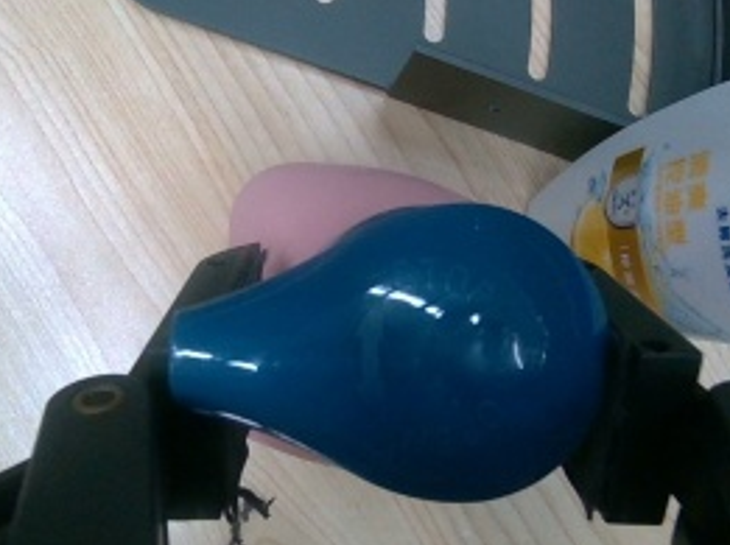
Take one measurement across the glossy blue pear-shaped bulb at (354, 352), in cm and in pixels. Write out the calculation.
True span ~ 5.5 cm
Edges: (172, 352), (602, 352)
Apparent span = 602 - 172 = 430 px
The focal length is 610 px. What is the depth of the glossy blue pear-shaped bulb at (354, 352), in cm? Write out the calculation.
Distance from the camera = focal length * true span / apparent span = 610 * 5.5 / 430 = 7.8 cm
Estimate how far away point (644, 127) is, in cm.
15.8
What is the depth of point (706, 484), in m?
0.069
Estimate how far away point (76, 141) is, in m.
0.203
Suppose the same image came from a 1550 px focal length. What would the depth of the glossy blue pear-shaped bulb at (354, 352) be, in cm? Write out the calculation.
Distance from the camera = focal length * true span / apparent span = 1550 * 5.5 / 430 = 19.8 cm
